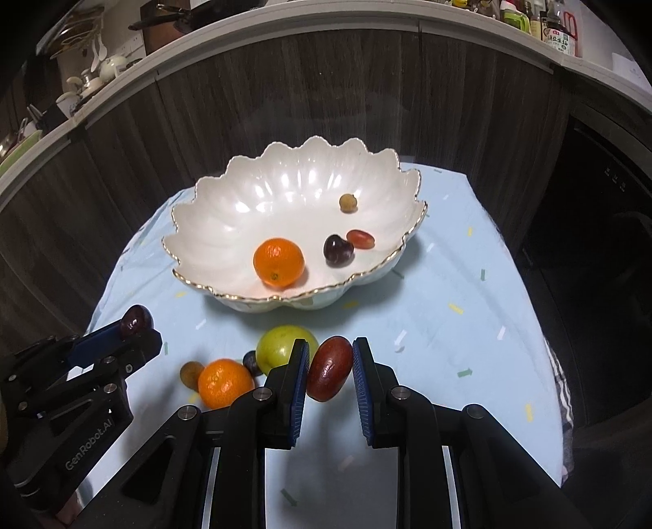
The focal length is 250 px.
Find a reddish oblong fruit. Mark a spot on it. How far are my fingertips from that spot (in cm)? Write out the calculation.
Where the fingertips would meet: pixel (332, 349), depth ~ 12.9 cm
Reddish oblong fruit: pixel (331, 364), depth ~ 10.6 cm
Forward = object depth - fingertip depth = 10.6 - 12.9 = -2.3 cm
Right of the fingertips ~ 0.0 cm
Down from the fingertips ~ 0.0 cm
Distance = sqrt(forward**2 + right**2 + down**2) = sqrt((-2.3)**2 + 0.0**2 + 0.0**2) = 2.3 cm
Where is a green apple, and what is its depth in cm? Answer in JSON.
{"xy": [275, 346], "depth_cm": 16.6}
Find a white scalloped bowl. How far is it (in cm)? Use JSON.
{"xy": [286, 193], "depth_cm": 34.4}
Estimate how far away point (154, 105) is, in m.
0.391
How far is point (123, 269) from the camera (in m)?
0.286
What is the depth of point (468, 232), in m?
0.266
